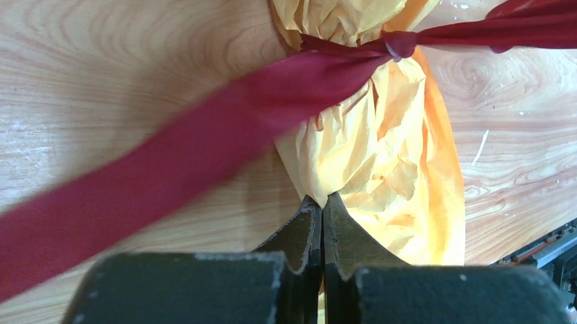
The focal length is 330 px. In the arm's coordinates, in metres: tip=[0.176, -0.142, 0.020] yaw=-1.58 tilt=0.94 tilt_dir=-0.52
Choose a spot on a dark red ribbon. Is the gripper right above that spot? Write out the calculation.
Dark red ribbon: pixel (188, 145)
Going straight down, the gripper lands at: (302, 186)
Error right in the image ~ -0.055 m
Error up in the image ~ 0.022 m
Image right, in the arm's axes = (cos(yaw), sin(yaw)) = (cos(-1.58), sin(-1.58)) = (-0.009, -1.000)
Image up, in the arm's axes = (-sin(yaw), cos(yaw)) = (1.000, -0.009)
Move = error right * image right + error up * image up = -0.055 * (-0.009, -1.000) + 0.022 * (1.000, -0.009) = (0.022, 0.055) m
Goal = tip + move = (0.176, -0.142) + (0.022, 0.055) = (0.198, -0.087) m
Distance to move = sqrt(0.022**2 + 0.055**2) = 0.059 m
Lined up (within 0.02 m)? 0.059 >= 0.02, so no
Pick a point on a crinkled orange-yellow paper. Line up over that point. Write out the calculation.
Crinkled orange-yellow paper: pixel (392, 160)
Going straight down, the gripper lands at: (302, 186)
Error right in the image ~ 0.030 m
Error up in the image ~ 0.015 m
Image right, in the arm's axes = (cos(yaw), sin(yaw)) = (cos(-1.58), sin(-1.58)) = (-0.009, -1.000)
Image up, in the arm's axes = (-sin(yaw), cos(yaw)) = (1.000, -0.009)
Move = error right * image right + error up * image up = 0.030 * (-0.009, -1.000) + 0.015 * (1.000, -0.009) = (0.015, -0.030) m
Goal = tip + move = (0.176, -0.142) + (0.015, -0.030) = (0.191, -0.172) m
Distance to move = sqrt(0.015**2 + (-0.030)**2) = 0.034 m
Lined up already (within 0.02 m)? 0.034 >= 0.02, so no
